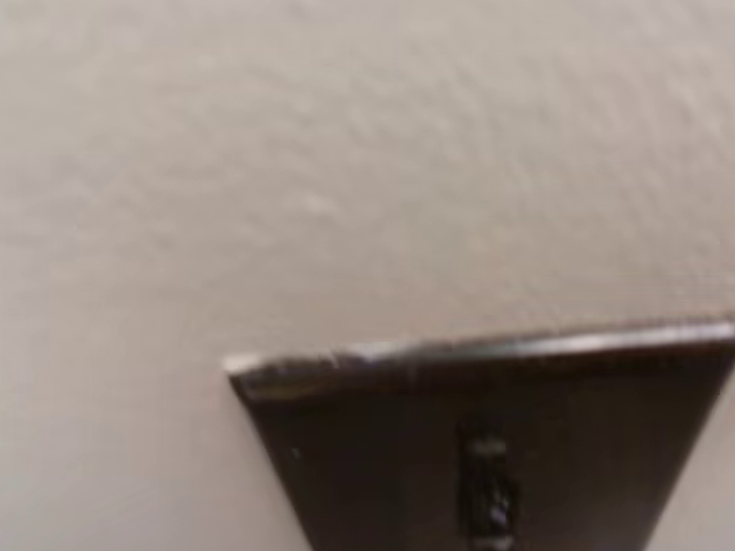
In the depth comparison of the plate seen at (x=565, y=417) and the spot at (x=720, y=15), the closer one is the spot at (x=720, y=15).
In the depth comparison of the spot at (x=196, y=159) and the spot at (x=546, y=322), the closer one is the spot at (x=196, y=159).
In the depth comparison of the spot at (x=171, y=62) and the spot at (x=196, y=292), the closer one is the spot at (x=171, y=62).
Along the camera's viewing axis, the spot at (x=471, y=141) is 9.1 centimetres out.
